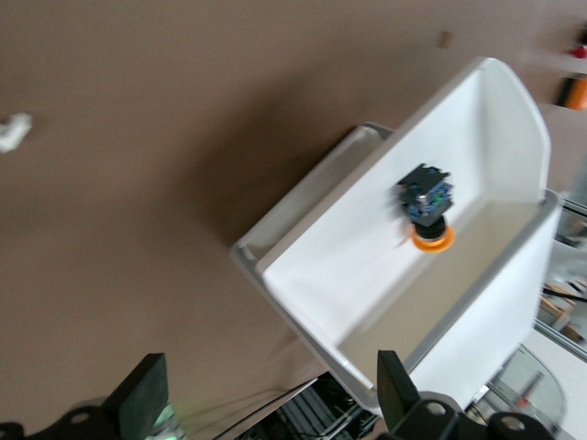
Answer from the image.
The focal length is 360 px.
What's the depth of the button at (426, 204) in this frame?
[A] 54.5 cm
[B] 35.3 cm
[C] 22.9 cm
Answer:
B
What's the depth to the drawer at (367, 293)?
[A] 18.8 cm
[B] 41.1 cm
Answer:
B
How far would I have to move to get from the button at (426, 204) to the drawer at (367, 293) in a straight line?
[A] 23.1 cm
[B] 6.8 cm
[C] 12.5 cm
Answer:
C
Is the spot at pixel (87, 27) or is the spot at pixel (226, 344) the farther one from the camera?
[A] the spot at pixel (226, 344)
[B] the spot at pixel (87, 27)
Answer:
A
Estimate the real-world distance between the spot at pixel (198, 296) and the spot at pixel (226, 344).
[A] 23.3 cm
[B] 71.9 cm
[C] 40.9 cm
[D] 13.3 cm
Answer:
D
